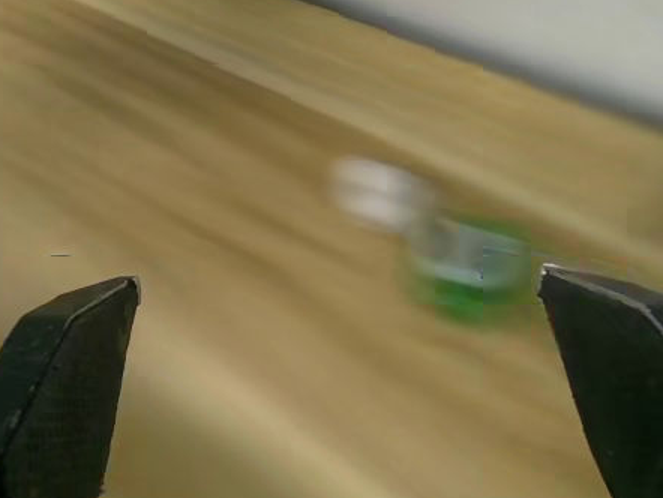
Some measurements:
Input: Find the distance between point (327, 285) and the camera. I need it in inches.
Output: It's 10.4 inches away.
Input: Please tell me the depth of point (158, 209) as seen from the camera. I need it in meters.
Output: Somewhere near 0.301 meters.
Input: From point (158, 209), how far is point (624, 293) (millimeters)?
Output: That's roughly 254 millimeters.
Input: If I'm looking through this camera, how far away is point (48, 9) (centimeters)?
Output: 36.3 centimeters.
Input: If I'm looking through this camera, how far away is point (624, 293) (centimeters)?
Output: Somewhere near 8.5 centimeters.
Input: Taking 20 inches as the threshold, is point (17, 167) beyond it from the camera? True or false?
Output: False.
